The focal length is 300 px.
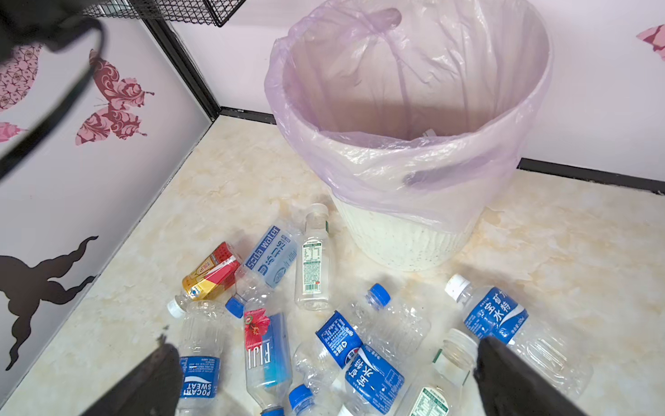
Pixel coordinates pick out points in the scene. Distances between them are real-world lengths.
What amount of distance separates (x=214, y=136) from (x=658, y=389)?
0.856 meters

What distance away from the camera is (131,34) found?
0.614 metres

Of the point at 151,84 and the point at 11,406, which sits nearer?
the point at 11,406

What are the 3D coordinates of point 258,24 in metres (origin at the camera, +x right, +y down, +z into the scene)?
(-0.145, -0.336, 0.568)

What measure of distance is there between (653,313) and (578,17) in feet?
1.195

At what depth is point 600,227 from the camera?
18.32 inches

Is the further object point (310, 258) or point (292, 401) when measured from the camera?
point (310, 258)

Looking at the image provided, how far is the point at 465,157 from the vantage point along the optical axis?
0.795 ft

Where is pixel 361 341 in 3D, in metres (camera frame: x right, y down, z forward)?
(0.039, 0.164, 0.422)

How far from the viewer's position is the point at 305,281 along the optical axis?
1.508 ft

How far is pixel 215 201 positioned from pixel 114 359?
0.996 feet

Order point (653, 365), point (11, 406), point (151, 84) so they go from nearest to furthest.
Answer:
point (653, 365) → point (11, 406) → point (151, 84)

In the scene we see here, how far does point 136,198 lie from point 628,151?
971 mm

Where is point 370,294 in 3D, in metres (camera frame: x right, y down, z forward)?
(0.056, 0.117, 0.461)

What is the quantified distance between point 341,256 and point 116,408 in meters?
0.464

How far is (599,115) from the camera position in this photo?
1.527 ft

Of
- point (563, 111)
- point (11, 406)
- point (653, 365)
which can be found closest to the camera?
point (653, 365)

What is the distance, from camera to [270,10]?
21.01 inches

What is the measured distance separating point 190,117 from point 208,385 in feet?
2.023

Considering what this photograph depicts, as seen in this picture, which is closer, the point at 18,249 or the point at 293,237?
the point at 293,237

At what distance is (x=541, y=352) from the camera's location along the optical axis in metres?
0.361

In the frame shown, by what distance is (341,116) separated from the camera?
463mm

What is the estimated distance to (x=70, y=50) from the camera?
0.532 metres
